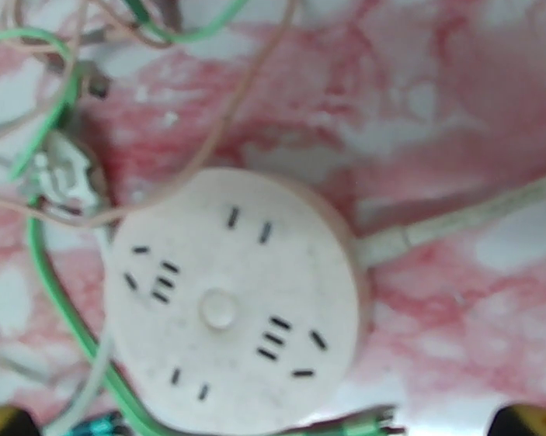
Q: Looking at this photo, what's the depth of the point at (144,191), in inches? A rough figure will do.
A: 9 inches
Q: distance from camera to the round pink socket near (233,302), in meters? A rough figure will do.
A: 0.18 meters
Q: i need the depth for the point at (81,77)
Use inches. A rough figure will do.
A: 9 inches
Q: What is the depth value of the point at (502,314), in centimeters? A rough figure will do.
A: 18 centimeters
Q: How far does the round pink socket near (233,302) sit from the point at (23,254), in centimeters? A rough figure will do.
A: 14 centimeters
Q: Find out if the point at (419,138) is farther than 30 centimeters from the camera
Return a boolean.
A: false
